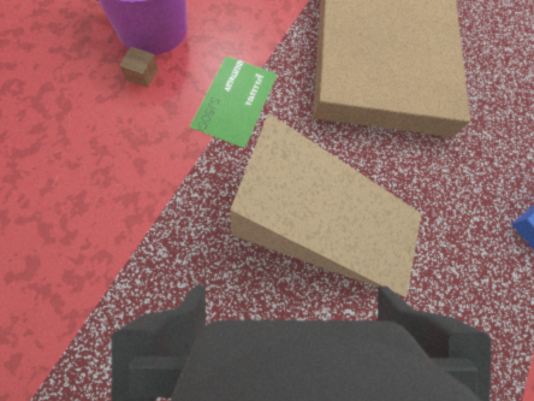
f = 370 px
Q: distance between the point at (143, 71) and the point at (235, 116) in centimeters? about 8.8 cm
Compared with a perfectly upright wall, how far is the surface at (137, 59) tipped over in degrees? about 90 degrees
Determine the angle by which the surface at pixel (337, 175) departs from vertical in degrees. about 62 degrees
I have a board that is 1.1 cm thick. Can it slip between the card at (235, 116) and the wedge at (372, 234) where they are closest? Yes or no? yes
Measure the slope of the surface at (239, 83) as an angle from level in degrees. about 0 degrees
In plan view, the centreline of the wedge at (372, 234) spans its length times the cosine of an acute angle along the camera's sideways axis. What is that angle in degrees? about 19 degrees
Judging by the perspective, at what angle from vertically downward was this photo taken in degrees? about 17 degrees
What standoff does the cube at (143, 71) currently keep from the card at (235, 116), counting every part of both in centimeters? about 5.2 cm
